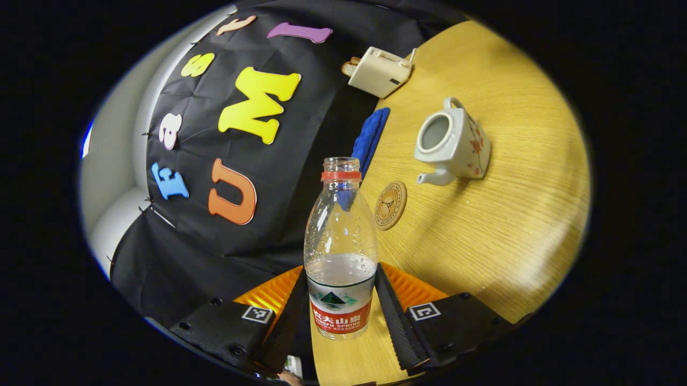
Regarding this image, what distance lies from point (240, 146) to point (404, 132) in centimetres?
60.7

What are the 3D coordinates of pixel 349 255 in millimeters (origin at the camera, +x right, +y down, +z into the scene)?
(5, 44, 105)

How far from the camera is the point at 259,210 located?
0.671 meters

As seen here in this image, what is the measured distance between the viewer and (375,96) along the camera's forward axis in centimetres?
55.9

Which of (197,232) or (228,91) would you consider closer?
(228,91)

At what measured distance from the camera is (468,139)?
8.9cm

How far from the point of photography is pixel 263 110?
1.728 ft

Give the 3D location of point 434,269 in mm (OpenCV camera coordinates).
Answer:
(83, 75, 125)

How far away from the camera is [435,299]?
7.2 centimetres

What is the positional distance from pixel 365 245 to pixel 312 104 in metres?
0.608

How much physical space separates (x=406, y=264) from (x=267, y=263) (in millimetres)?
790

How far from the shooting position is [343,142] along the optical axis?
59.9 centimetres

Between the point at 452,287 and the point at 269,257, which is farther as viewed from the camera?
the point at 269,257

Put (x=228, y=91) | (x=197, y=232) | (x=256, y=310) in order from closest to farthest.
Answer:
(x=256, y=310), (x=228, y=91), (x=197, y=232)

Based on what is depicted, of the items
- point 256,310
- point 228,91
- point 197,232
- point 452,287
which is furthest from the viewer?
point 197,232

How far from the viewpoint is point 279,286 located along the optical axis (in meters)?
0.097

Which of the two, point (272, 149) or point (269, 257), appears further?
point (269, 257)

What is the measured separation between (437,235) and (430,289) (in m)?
0.073

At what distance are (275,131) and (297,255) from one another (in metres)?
0.637

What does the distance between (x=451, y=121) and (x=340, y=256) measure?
0.131 m

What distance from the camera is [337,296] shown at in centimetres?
10.1

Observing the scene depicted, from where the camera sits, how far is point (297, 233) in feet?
2.370

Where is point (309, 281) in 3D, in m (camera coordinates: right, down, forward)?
(-0.023, 0.072, 0.111)
